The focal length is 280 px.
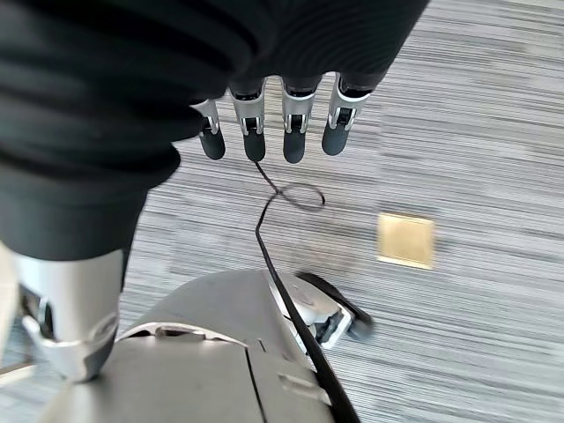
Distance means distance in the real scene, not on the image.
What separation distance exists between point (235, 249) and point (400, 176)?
38.4cm

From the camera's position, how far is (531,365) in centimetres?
52.1

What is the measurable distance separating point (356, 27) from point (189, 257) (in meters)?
0.586

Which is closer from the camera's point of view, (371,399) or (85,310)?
(85,310)

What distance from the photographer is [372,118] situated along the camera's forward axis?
621 millimetres

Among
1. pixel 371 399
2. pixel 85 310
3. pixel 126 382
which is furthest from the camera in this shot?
pixel 371 399

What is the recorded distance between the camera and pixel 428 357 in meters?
0.535

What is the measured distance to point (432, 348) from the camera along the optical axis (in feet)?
1.762

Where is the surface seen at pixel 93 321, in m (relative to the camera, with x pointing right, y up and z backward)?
(-0.041, -0.023, -0.065)

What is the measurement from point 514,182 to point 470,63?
28.3 cm

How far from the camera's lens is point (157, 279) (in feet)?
1.973

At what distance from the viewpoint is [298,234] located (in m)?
0.591

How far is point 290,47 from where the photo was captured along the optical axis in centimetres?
6.3

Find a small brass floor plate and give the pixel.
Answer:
(405,238)

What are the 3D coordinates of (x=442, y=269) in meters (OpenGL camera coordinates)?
(0.347, -0.090, -0.559)

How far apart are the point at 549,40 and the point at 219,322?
0.925 meters

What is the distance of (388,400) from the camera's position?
52.9 cm

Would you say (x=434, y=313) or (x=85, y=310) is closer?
(x=85, y=310)
